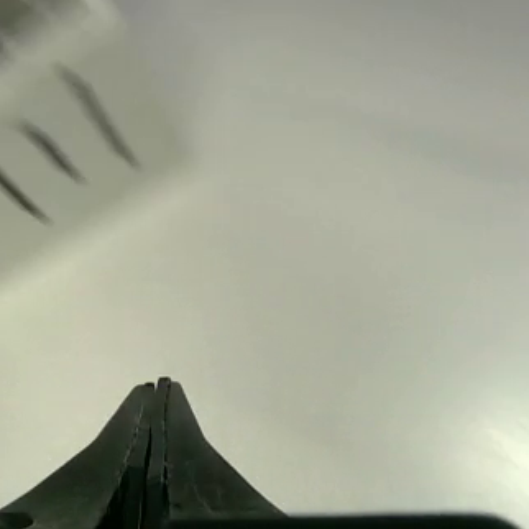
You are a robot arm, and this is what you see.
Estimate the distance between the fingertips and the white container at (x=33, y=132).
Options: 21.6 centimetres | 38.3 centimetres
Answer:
21.6 centimetres
